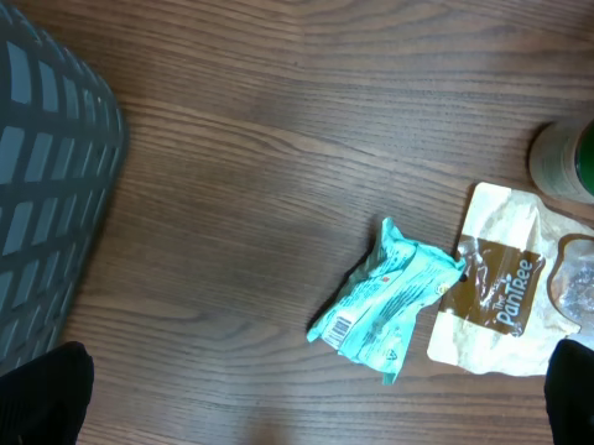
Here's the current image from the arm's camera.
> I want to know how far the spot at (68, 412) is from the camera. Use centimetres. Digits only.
9
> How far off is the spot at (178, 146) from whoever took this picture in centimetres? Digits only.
33
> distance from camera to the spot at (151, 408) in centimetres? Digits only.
36
